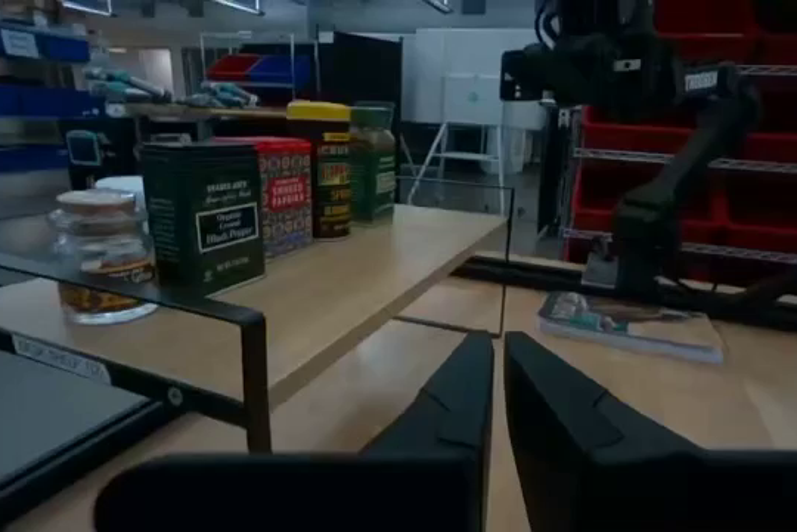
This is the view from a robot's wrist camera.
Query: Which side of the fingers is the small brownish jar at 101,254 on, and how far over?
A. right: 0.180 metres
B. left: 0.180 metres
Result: B.
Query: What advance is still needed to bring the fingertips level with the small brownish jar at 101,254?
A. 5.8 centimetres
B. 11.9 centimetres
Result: B.
